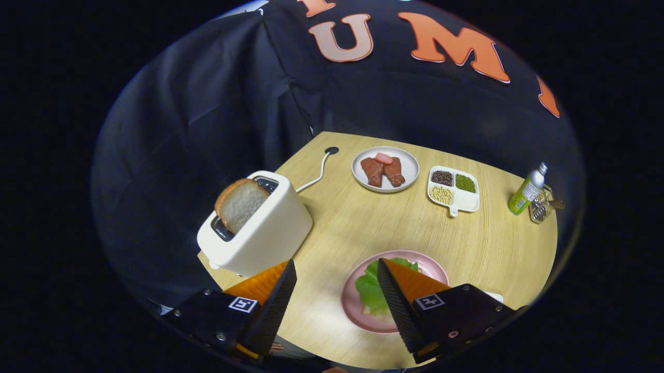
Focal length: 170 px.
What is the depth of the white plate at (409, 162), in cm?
50.8
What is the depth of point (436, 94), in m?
0.42
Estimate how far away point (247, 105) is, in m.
0.72
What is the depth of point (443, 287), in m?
0.07
